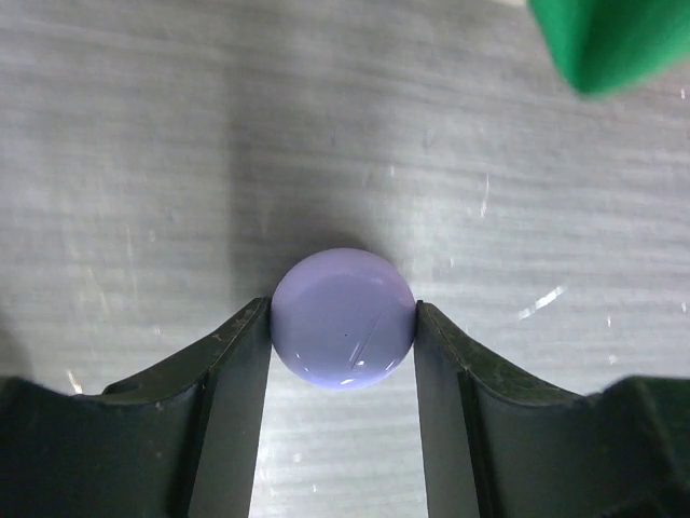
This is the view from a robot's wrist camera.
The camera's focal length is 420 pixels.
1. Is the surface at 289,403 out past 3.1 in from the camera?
Yes.
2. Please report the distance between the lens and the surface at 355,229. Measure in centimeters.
About 14.9 cm.
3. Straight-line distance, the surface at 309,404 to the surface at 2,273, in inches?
About 4.6 in.
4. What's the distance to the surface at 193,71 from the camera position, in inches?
About 4.7 in.
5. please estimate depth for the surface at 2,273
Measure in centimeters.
About 12.9 cm.
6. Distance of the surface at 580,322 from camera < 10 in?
Yes.
